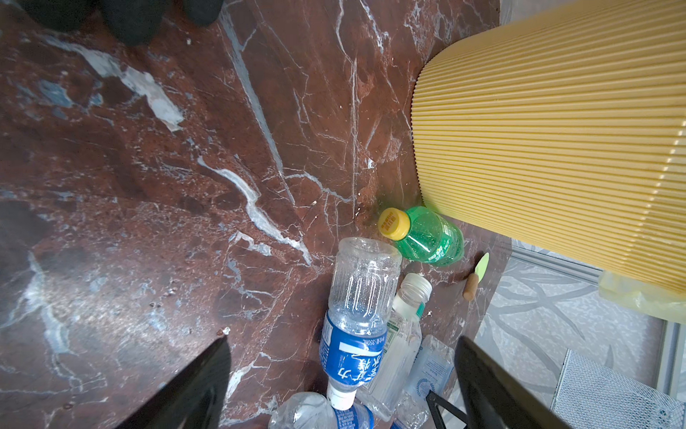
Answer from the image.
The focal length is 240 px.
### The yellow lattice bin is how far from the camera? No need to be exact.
7 inches

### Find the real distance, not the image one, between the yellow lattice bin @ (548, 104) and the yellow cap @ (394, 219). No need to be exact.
6 inches

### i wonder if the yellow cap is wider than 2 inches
no

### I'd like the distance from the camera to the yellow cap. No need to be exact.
10 inches

